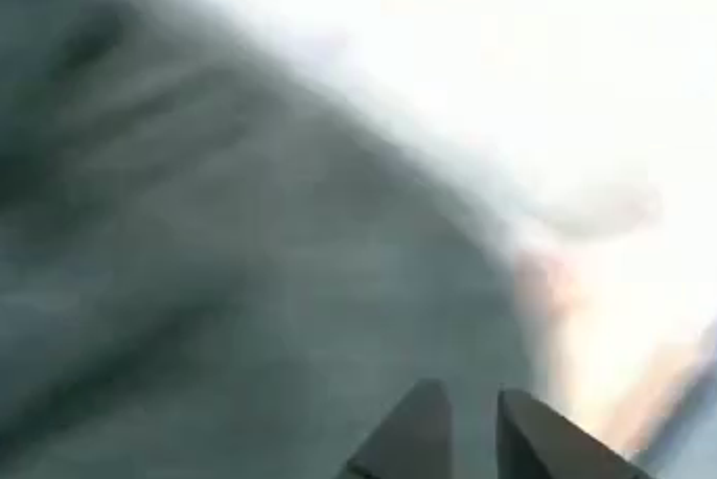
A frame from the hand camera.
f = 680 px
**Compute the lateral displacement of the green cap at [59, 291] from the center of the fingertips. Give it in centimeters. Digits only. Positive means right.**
-10.4

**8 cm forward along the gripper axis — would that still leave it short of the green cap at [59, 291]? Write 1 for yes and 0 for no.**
0

